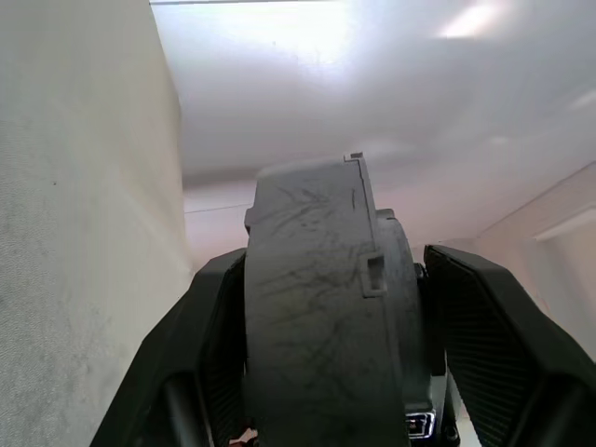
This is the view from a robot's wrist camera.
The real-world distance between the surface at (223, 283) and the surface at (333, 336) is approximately 1 inch.
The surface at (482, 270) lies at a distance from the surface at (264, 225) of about 2 inches.
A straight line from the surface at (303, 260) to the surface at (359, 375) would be 1 inch long.
